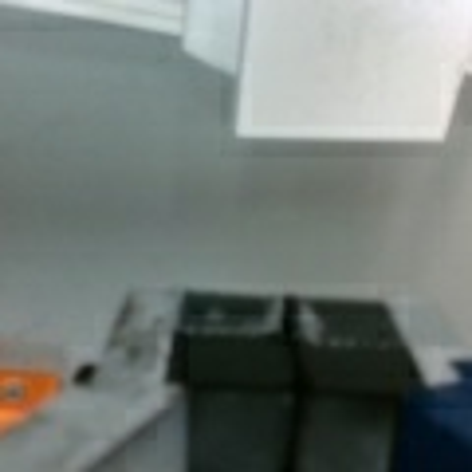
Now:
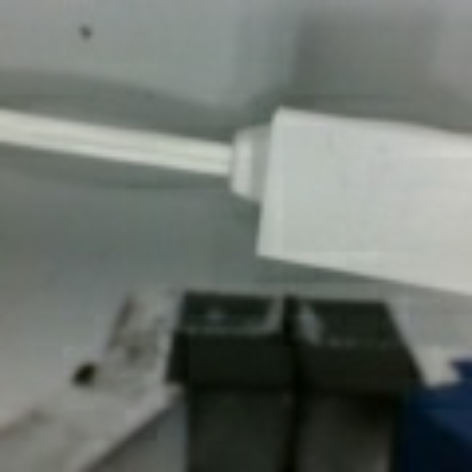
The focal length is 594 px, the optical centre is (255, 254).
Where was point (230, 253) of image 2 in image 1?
[192, 136]
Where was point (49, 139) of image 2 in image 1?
out of view
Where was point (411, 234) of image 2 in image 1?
[380, 94]
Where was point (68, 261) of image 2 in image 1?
[18, 142]
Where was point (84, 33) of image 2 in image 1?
out of view
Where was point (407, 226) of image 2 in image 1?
[376, 85]
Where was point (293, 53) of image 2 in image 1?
out of view
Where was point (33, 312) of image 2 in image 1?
out of view
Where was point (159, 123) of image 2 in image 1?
out of view
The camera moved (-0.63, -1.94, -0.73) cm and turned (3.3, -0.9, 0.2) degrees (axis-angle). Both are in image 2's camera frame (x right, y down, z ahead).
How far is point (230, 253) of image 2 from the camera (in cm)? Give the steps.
Match in image 1: (192, 136)
Lens distortion: small
Without the rotation = (192, 136) rotated by (-3.3, 0.9, -0.2) degrees = (202, 172)
Shift in y = 172 - 253 = -81 px
Pixels from centre = 172 - 254 = -82 px
Depth = (focal length * move down - pixels from centre * move ahead) / shift = (594 * (-1.94) - (-82) * (-0.73)) / (-81) = (-1152.36 - 59.86) / (-81) = -1212.22 / (-81) = 15.0 cm
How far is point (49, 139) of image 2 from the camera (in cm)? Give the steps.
Match in image 1: out of view, so can't triangulate
Depth: about 12.6 cm
